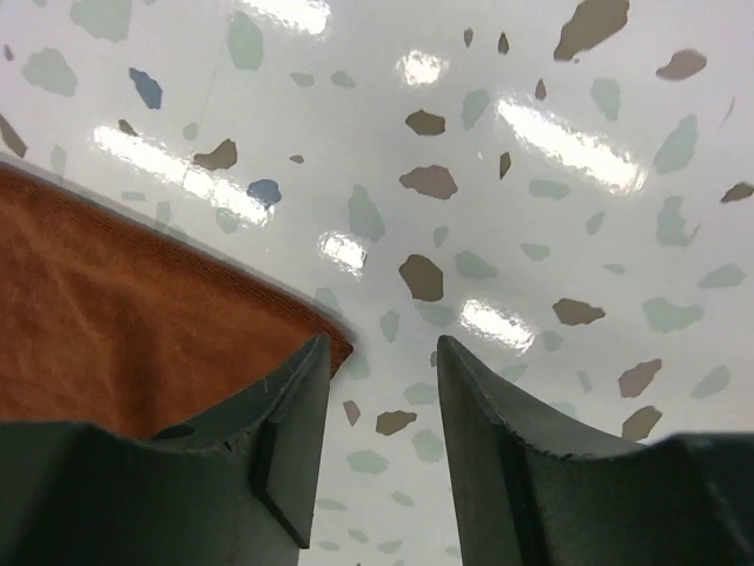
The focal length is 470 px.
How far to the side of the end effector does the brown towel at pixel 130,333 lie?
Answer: 11.0 cm left
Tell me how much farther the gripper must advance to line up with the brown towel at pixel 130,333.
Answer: around 3.2 cm
